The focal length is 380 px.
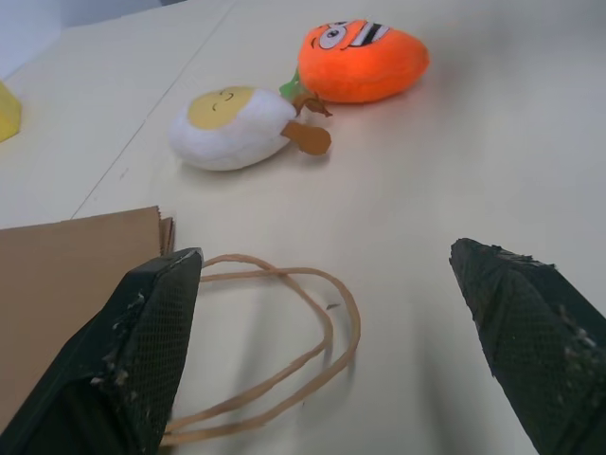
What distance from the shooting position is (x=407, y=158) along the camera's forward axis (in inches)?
8.98

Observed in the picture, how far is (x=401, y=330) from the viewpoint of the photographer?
0.16 metres

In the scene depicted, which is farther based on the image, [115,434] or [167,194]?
[167,194]

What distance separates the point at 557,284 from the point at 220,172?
23.2cm

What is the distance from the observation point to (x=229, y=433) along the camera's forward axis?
154mm

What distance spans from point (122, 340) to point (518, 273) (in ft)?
0.24

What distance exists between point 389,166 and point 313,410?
0.14m

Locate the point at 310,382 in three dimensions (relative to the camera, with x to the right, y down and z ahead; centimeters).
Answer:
(0.1, 6.6, 16.0)

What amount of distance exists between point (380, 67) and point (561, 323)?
215mm

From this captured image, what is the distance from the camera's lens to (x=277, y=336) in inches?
6.97

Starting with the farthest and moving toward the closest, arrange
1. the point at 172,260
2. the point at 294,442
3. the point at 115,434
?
the point at 294,442, the point at 172,260, the point at 115,434

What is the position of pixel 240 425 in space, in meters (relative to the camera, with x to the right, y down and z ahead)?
(-0.028, 0.082, 0.155)

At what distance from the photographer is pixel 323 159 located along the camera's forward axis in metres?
0.25

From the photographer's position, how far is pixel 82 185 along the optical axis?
31.2 cm

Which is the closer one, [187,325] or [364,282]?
[187,325]

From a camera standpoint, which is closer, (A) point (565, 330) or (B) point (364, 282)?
(A) point (565, 330)

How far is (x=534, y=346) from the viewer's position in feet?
0.23

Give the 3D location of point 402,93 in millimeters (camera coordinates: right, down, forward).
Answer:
(69, -98, 268)

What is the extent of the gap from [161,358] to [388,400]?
0.11 meters

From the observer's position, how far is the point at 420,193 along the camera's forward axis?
209mm

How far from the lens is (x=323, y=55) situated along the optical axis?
0.818 feet

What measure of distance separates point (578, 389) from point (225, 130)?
8.48 inches

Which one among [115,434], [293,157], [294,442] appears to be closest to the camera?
[115,434]
